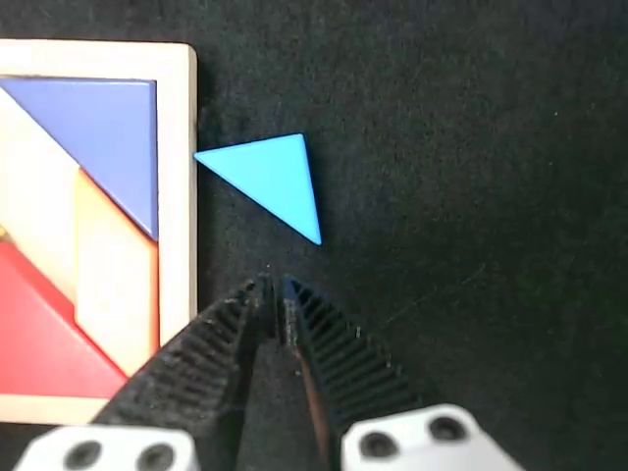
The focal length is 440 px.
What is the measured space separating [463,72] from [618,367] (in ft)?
0.36

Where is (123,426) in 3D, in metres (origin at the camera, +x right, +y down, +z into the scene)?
(-0.032, 0.034, 0.078)

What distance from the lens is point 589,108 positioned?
0.14 m

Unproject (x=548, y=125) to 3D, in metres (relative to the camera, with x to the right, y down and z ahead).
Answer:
(0.075, -0.032, 0.140)

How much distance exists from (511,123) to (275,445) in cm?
13.1

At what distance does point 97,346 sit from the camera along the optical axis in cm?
14.1

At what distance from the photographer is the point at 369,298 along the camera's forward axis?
0.481 feet

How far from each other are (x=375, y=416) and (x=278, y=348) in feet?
0.23

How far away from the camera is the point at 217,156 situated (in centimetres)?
13.6

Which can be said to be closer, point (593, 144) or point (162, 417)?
point (162, 417)

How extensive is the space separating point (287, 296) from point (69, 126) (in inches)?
3.26

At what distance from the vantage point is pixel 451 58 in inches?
5.46

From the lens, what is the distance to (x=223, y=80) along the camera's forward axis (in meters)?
0.14

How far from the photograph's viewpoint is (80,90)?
13.3cm

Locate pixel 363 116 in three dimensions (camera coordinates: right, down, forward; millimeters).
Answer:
(18, -35, 141)

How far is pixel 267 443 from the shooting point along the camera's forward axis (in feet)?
0.50

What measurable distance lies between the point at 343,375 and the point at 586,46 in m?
0.12

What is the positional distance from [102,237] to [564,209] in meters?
0.14

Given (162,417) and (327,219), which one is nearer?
(162,417)

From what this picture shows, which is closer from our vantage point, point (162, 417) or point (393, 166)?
point (162, 417)

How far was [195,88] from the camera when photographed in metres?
0.14
